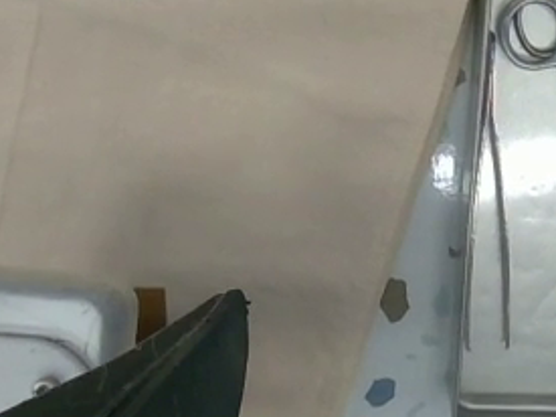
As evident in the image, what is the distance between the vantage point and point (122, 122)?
324 mm

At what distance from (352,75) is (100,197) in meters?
0.11

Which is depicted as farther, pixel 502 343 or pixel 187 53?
pixel 502 343

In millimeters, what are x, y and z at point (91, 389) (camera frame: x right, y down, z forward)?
(-22, 22, 101)

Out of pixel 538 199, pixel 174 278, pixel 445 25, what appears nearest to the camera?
pixel 445 25

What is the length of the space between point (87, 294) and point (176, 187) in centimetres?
14.9

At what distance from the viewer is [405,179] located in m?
0.32

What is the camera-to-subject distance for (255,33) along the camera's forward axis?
306 mm

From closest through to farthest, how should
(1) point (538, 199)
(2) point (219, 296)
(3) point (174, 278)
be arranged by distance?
(2) point (219, 296), (1) point (538, 199), (3) point (174, 278)

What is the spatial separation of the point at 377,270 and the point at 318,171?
0.05 meters

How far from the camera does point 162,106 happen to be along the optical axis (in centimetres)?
31.9

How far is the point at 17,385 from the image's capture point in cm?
17.5

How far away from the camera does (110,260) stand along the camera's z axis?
343mm

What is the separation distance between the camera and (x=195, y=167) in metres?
0.33

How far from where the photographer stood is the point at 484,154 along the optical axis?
0.31m

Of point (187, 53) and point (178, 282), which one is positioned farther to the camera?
point (178, 282)

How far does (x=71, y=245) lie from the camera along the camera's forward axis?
343mm

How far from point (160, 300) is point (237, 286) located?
33mm

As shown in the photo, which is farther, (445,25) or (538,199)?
(538,199)

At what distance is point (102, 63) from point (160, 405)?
0.768ft

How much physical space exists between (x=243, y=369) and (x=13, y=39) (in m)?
0.21

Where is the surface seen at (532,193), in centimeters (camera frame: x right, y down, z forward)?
(10.4, -0.6, 31.6)

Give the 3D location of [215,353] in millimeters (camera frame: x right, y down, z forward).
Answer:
(-9, 23, 128)
